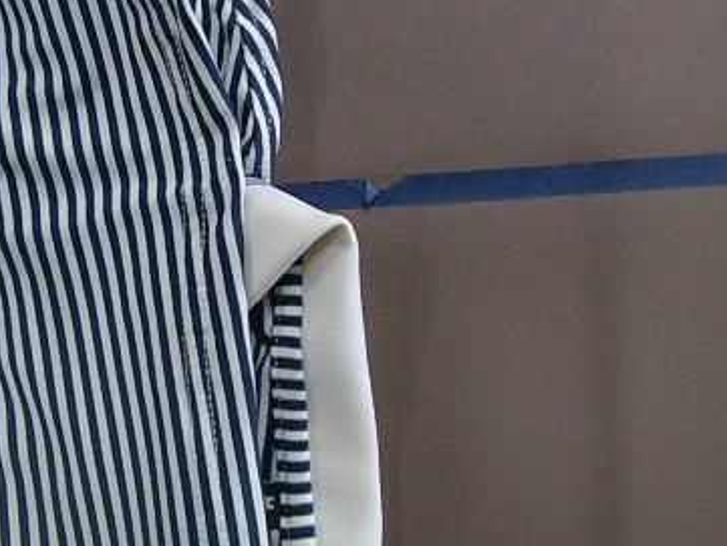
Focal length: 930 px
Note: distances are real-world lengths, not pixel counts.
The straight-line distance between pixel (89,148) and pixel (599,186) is 160 mm.
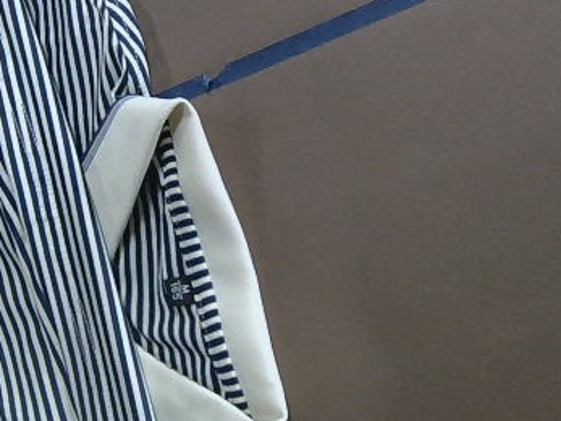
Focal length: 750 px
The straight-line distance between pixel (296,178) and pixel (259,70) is 57 mm.
